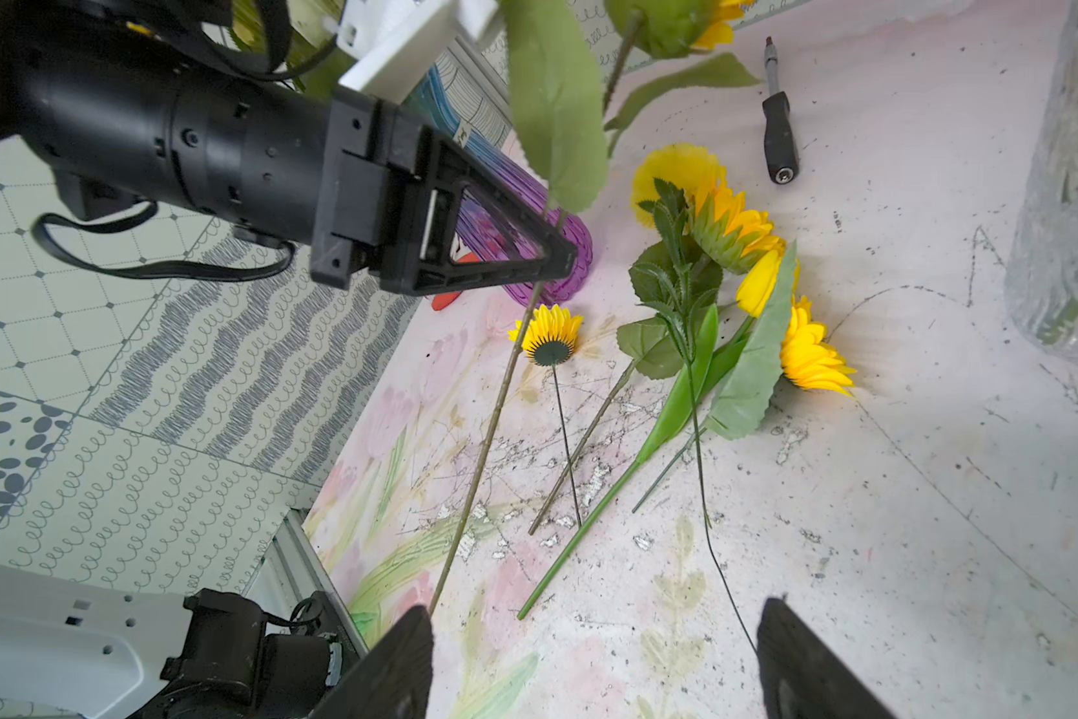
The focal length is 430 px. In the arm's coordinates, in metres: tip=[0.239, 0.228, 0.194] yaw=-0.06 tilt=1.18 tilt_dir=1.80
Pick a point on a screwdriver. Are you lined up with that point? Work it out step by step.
Screwdriver: at (779, 134)
Where the gripper would land if lowered vertically: (799, 676)
Error right in the picture ≈ 0.084 m (as if seen from straight overhead; perspective puts the point's pixel left of the landing spot)
Error up in the picture ≈ 0.334 m
Picture right, in the arm's axes = (cos(yaw), sin(yaw)) = (cos(-0.06), sin(-0.06)) = (0.998, -0.060)
Picture up, in the arm's axes = (-sin(yaw), cos(yaw)) = (0.060, 0.998)
Move = error right × picture right + error up × picture up = 0.084 × (0.998, -0.060) + 0.334 × (0.060, 0.998) = (0.104, 0.328) m
Target = tip + move = (0.239, 0.228) + (0.104, 0.328) = (0.343, 0.556) m
Length of the move = √(0.104² + 0.328²) = 0.344 m
Lined up (within 0.02 m)? 0.344 ≥ 0.02, so no
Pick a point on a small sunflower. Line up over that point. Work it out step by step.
Small sunflower: at (548, 337)
Where the gripper would land if lowered vertically: (799, 676)
Error right in the picture ≈ -0.142 m
Error up in the picture ≈ 0.244 m
Picture right, in the arm's axes = (cos(yaw), sin(yaw)) = (cos(-0.06), sin(-0.06)) = (0.998, -0.060)
Picture up, in the arm's axes = (-sin(yaw), cos(yaw)) = (0.060, 0.998)
Move = error right × picture right + error up × picture up = -0.142 × (0.998, -0.060) + 0.244 × (0.060, 0.998) = (-0.127, 0.252) m
Target = tip + move = (0.239, 0.228) + (-0.127, 0.252) = (0.112, 0.480) m
Length of the move = √((-0.127)² + 0.252²) = 0.282 m
Already lined up (within 0.02 m)? 0.282 ≥ 0.02, so no
